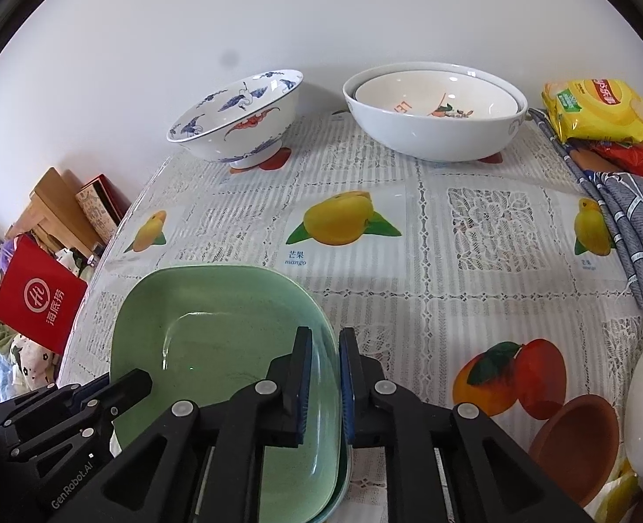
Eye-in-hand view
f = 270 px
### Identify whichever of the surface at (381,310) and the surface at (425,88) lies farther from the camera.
The surface at (425,88)

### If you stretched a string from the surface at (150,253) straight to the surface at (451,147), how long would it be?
Approx. 32.7cm

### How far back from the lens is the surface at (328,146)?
Approx. 29.8cm

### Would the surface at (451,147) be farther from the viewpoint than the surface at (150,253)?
No

